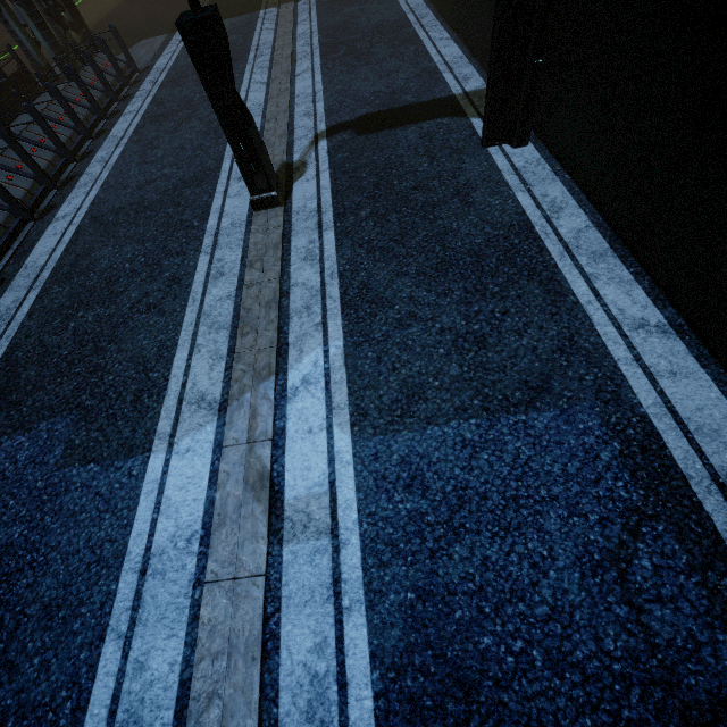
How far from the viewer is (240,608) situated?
3021mm

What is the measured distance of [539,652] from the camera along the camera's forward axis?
2.59 metres

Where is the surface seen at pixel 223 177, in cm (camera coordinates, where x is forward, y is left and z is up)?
(726, 280, 371)

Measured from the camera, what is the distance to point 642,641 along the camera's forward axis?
8.34 feet

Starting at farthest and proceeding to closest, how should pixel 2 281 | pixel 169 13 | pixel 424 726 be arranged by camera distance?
pixel 169 13
pixel 2 281
pixel 424 726

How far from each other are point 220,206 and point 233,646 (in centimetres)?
657

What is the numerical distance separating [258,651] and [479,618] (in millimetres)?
1733

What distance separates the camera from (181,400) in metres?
4.34

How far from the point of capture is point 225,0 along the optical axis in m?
16.6

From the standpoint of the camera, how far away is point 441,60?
8.80 m

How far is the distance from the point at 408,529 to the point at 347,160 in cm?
648

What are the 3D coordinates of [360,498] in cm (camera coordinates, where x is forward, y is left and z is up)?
(338, 3, -125)

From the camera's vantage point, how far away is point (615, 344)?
385 centimetres

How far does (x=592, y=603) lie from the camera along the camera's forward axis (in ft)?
8.85

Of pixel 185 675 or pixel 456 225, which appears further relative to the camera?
pixel 456 225

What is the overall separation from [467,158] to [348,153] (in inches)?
89.4

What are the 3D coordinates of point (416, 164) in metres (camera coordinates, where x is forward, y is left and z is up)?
(6.41, -0.93, 3.52)

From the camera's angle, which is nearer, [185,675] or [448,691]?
[448,691]

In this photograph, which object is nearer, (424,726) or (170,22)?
(424,726)

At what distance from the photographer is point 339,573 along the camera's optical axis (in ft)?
10.1

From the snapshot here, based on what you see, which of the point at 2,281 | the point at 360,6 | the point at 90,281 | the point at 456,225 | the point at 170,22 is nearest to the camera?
the point at 456,225

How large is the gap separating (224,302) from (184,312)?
1.92 ft

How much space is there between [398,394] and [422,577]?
171 cm
